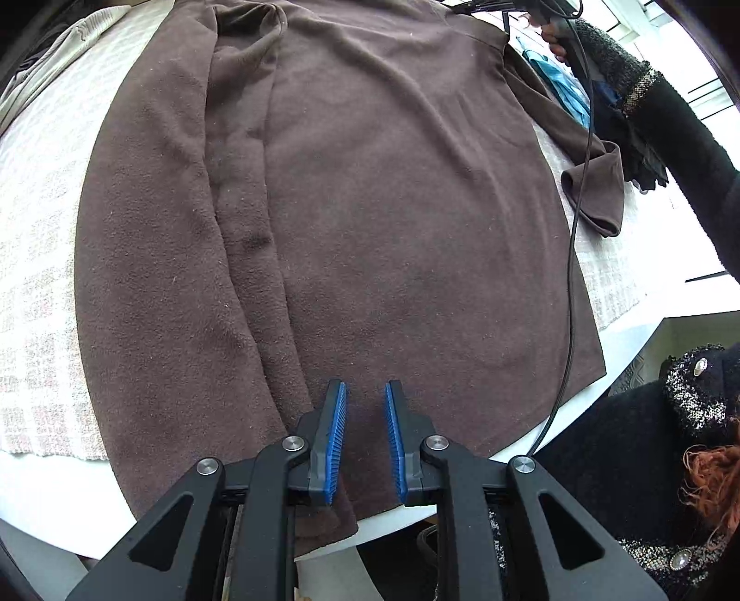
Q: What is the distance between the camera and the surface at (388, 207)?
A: Approximately 14 cm
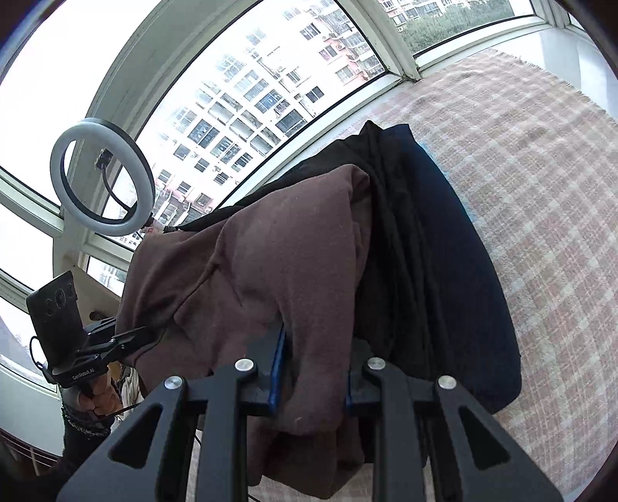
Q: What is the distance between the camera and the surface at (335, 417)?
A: Approximately 7 cm
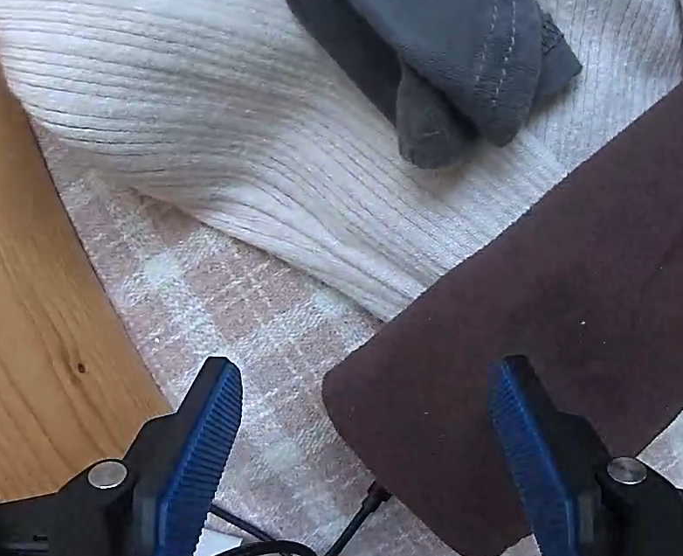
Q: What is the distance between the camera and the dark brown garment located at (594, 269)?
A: Approximately 12 cm
